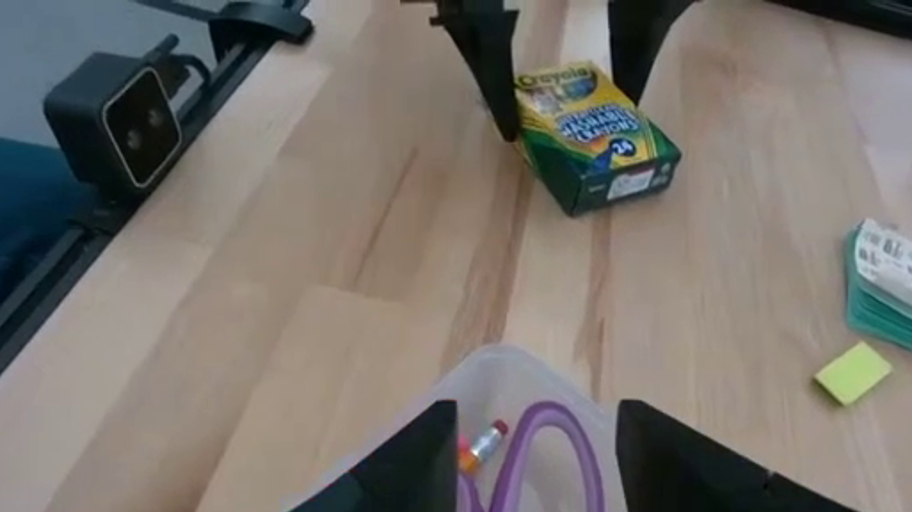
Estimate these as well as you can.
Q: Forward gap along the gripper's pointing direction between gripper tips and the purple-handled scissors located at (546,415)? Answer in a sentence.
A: Ignoring sideways offset, the purple-handled scissors located at (546,415) are ahead of the fingertips along the gripper's pointing direction by 0.093m.
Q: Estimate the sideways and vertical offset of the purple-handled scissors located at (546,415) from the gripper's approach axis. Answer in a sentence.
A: The sideways and vertical offset from the gripper's axis to the purple-handled scissors located at (546,415) is 0.014m to the right and 0.052m down.
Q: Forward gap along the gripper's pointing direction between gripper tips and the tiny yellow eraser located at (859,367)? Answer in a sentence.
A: Ignoring sideways offset, the tiny yellow eraser located at (859,367) is ahead of the fingertips along the gripper's pointing direction by 0.162m.
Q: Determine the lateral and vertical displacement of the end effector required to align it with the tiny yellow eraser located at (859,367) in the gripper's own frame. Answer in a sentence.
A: The alignment correction needed for the tiny yellow eraser located at (859,367) in the tool frame is 0.177m to the right and 0.065m down.
